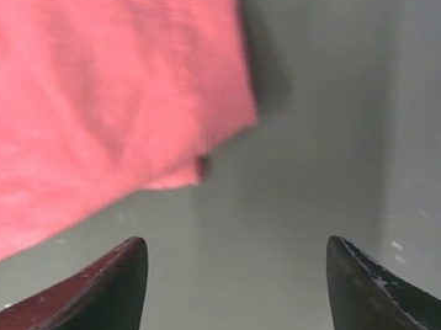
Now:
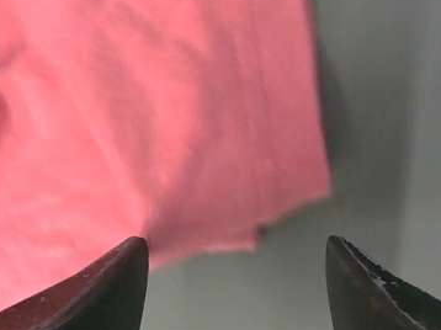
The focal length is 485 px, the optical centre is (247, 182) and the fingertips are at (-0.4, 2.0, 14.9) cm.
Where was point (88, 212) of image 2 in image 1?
[42, 157]
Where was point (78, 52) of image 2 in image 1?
[21, 6]
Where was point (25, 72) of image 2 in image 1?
out of view
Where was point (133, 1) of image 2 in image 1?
out of view
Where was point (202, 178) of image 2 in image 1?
[140, 113]
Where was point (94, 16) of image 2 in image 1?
out of view
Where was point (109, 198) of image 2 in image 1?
[59, 141]
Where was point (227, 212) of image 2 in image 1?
[166, 144]
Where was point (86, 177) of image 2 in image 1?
[39, 125]
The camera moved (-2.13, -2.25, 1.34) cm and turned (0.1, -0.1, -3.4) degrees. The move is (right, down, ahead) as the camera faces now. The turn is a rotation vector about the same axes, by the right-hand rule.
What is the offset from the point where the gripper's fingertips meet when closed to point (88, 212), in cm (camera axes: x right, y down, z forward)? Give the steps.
Same point in image 1: (42, 157)
Lens distortion: small
Without the rotation = (42, 157) rotated by (-0.1, 0.1, 3.4) degrees = (45, 146)
Disparity in y = 146 - 212 = -66 px
Pixels from centre = 146 - 182 = -36 px
Depth = (focal length * move down - pixels from centre * move ahead) / disparity = (485 * (-2.25) - (-36) * 1.34) / (-66) = (-1091.25 - (-48.24)) / (-66) = -1043.01 / (-66) = 15.8 cm
Right of the camera = (x - centre x) * depth / focal length = (88 - 247) * 15.8 / 485 = -5.2 cm
Down from the camera = (y - centre y) * depth / focal length = (212 - 182) * 15.8 / 485 = 1.0 cm
Offset = (right, down, depth) - fingertips = (-5.2, 1.0, 15.8) - (-0.4, 2.0, 14.9) = (-4.8, -1.0, 0.9) cm
Would the fingertips close on that exact spot? maybe
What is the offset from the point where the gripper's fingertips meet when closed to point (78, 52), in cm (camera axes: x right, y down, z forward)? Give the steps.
Same point in image 1: (21, 6)
Lens distortion: small
Without the rotation = (21, 6) rotated by (-0.1, 0.1, 3.4) degrees = (33, -6)
Disparity in y = -6 - 52 = -58 px
Pixels from centre = -6 - 182 = -188 px
Depth = (focal length * move down - pixels from centre * move ahead) / disparity = (485 * (-2.25) - (-188) * 1.34) / (-58) = (-1091.25 - (-251.92)) / (-58) = -839.33 / (-58) = 14.5 cm
Right of the camera = (x - centre x) * depth / focal length = (78 - 247) * 14.5 / 485 = -5.1 cm
Down from the camera = (y - centre y) * depth / focal length = (52 - 182) * 14.5 / 485 = -3.9 cm
Offset = (right, down, depth) - fingertips = (-5.1, -3.9, 14.5) - (-0.4, 2.0, 14.9) = (-4.7, -5.9, -0.4) cm
Would the fingertips close on that exact spot? no
